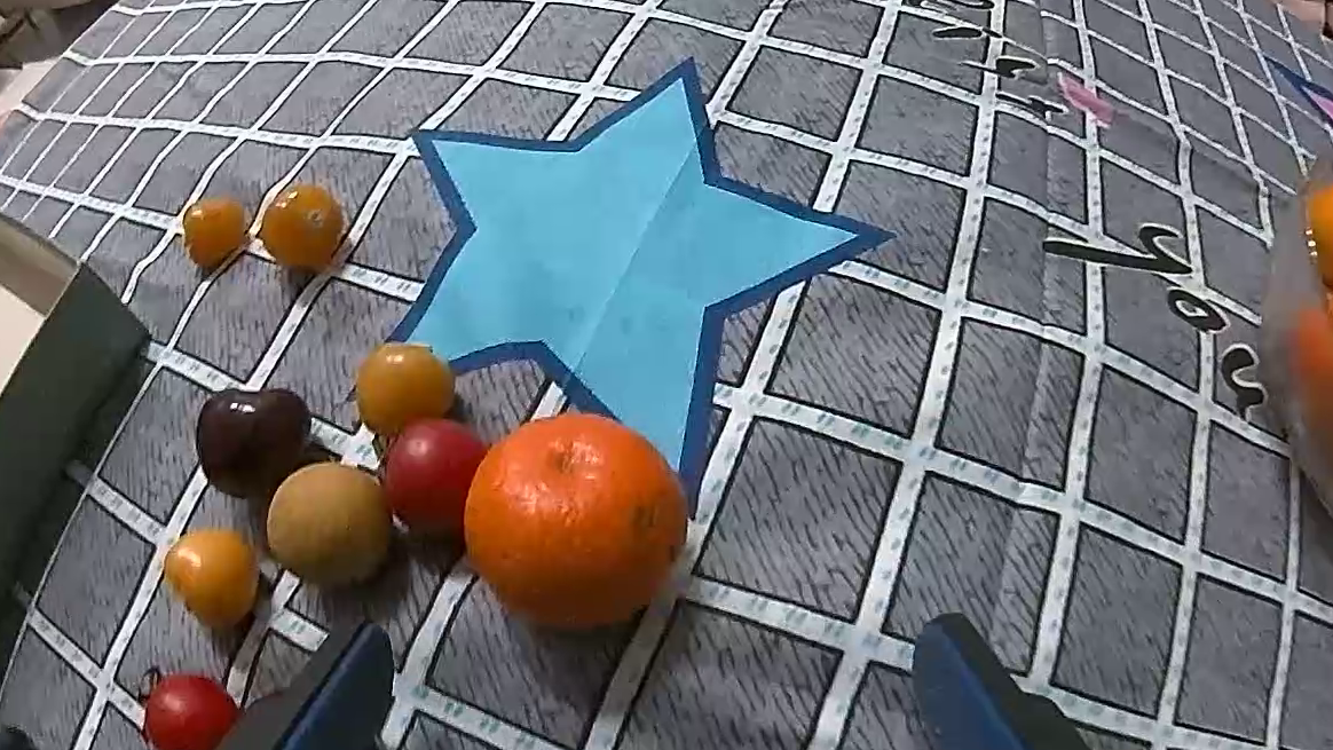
Could you tell me the width of the orange?
(A) 9.3 centimeters
(B) 6.0 centimeters
(C) 3.8 centimeters
Answer: C
What's the camera depth reading for the orange?
(A) 69.5 centimeters
(B) 20.8 centimeters
(C) 38.0 centimeters
(D) 11.3 centimeters
Answer: D
